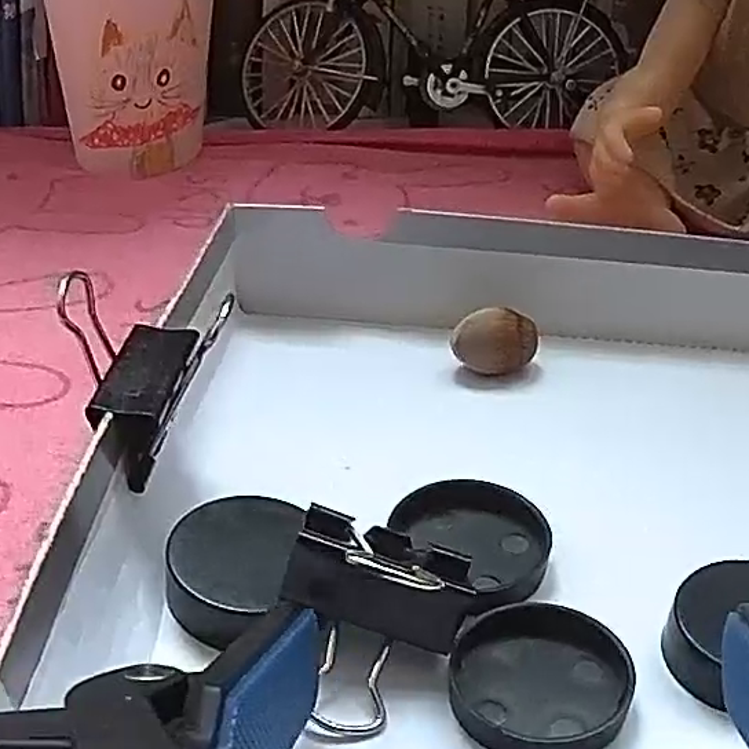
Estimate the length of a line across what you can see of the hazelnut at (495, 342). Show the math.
Actual span ~ 2.4 cm
Edge pixels: (450, 342), (539, 342)
Span in pixels = 539 - 450 = 89 px
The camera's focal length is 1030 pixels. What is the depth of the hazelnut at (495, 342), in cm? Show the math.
Distance = focal length * actual span / span in pixels = 1030 * 2.4 / 89 = 27.8 cm
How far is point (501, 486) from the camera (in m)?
0.221
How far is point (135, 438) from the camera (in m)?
0.193
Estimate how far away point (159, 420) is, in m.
0.190
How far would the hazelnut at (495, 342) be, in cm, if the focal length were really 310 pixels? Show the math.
Distance = focal length * actual span / span in pixels = 310 * 2.4 / 89 = 8.4 cm
